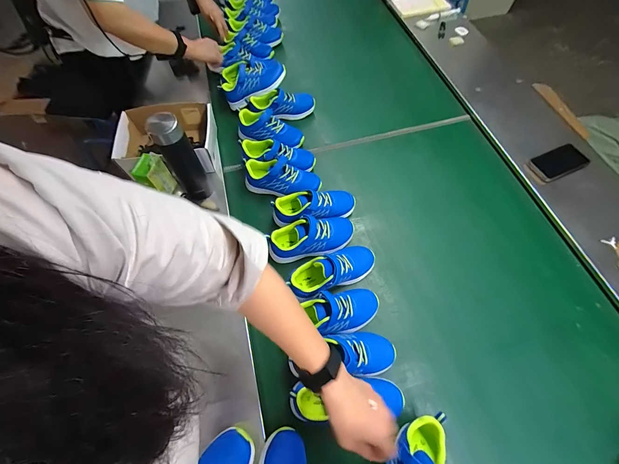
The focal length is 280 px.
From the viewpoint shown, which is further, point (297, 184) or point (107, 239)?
point (297, 184)

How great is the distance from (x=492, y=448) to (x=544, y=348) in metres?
0.229

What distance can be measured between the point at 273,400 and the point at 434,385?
1.049 ft

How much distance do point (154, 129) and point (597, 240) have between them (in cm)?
99.9

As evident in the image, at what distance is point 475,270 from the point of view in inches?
25.94

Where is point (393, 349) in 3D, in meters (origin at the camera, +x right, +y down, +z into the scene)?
(0.163, 0.229, 0.543)

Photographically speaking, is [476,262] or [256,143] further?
[256,143]

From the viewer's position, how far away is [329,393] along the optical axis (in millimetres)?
333

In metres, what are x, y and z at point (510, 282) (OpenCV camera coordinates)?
(0.460, 0.116, 0.636)

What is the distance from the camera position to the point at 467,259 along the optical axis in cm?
66.4

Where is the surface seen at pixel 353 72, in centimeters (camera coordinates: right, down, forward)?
(19.6, -71.0, 123.7)

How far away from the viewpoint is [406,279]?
66.7 cm

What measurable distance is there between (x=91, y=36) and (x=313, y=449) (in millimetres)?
1185

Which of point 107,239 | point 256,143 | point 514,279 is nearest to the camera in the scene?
point 107,239

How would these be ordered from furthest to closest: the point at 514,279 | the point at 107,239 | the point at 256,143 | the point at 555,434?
the point at 256,143 → the point at 514,279 → the point at 555,434 → the point at 107,239

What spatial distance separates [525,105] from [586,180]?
28.1 centimetres

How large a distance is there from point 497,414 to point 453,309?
0.213 m

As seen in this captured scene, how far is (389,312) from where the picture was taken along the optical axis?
0.611 m

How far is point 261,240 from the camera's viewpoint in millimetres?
329

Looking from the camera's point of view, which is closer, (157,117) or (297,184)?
(157,117)

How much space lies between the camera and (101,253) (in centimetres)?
17.6

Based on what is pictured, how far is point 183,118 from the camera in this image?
799mm

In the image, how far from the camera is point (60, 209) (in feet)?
0.516
